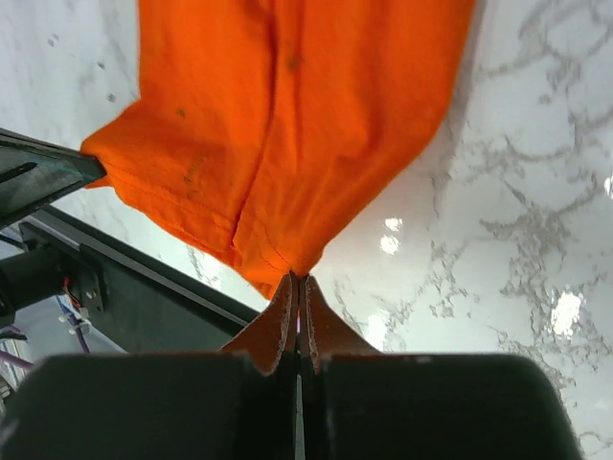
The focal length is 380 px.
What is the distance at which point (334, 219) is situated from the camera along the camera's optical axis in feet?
0.618

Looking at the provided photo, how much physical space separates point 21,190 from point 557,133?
278 millimetres

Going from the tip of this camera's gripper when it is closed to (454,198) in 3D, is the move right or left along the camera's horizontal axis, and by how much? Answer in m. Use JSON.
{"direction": "right", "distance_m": 0.071}

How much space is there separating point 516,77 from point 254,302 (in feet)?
0.710

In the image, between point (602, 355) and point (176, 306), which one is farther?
point (176, 306)

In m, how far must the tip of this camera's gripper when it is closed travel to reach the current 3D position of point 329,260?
0.082

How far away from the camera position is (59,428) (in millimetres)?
30

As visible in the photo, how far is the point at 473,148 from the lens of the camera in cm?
16.2

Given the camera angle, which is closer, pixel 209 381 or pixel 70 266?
pixel 209 381

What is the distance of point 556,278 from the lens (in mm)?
159

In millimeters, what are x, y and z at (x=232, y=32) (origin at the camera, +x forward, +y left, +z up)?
(200, 39, 107)

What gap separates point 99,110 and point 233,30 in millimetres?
187

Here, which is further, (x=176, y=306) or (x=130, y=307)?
(x=130, y=307)

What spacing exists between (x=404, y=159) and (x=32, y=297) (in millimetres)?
449

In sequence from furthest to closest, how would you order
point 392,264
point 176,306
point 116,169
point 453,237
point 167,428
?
1. point 176,306
2. point 116,169
3. point 392,264
4. point 453,237
5. point 167,428

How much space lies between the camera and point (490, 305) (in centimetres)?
18.0

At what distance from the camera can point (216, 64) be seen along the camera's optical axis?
21.7 cm

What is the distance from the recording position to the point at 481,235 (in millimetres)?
172

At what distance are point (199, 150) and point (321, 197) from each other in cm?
9.4

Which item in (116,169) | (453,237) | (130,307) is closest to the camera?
(453,237)

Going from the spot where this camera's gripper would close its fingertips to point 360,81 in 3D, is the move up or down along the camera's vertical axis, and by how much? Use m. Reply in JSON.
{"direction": "up", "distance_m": 0.090}

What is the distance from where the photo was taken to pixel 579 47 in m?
0.131

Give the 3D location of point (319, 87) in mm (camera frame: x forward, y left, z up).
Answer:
(189, -7, 73)

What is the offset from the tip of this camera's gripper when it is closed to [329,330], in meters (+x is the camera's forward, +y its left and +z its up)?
(-0.059, -0.008, -0.003)

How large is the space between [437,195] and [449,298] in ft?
0.177

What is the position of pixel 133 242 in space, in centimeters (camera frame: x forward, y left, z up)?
(36.1, 16.6, -1.1)

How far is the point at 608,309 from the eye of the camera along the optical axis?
152mm
